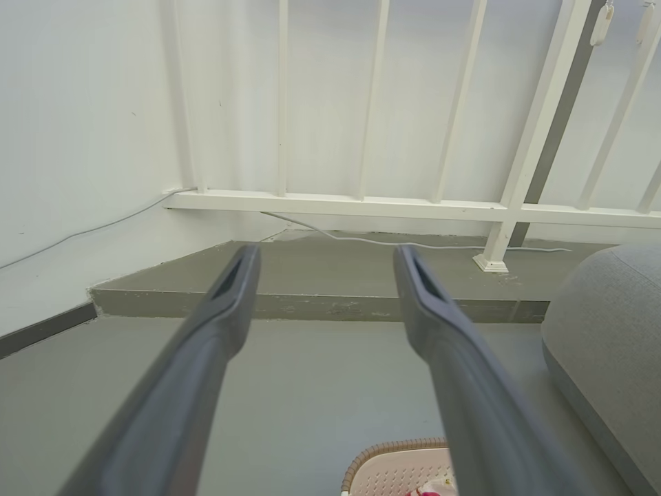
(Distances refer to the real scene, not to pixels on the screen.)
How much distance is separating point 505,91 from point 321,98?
0.454 metres

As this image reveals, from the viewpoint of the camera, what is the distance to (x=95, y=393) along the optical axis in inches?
23.12

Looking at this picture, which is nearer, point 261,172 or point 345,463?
point 345,463

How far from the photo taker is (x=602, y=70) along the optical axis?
872 millimetres

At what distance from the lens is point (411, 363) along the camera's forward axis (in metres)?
0.718

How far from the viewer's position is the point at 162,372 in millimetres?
67

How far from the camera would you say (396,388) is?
66.4 cm

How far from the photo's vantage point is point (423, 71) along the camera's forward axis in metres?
0.807

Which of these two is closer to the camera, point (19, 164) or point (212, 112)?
point (19, 164)

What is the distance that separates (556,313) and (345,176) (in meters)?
0.579

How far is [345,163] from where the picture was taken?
92.4 cm

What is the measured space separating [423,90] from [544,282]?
588mm

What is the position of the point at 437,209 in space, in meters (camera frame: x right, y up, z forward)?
(0.259, 0.094, 0.829)

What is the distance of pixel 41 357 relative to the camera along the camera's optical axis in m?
0.635

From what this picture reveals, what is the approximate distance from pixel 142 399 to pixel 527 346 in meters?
0.893

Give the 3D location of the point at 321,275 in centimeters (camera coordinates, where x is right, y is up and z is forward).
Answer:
(-2.3, -6.9, 84.5)

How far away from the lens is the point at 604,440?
529 mm

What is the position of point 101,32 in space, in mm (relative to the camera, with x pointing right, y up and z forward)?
(-401, 379, 541)

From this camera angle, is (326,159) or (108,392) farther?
(326,159)

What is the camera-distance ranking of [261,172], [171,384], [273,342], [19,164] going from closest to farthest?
[171,384]
[19,164]
[273,342]
[261,172]

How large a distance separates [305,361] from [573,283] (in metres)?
0.520

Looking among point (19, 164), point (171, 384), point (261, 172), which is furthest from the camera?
point (261, 172)

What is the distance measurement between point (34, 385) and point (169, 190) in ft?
1.521
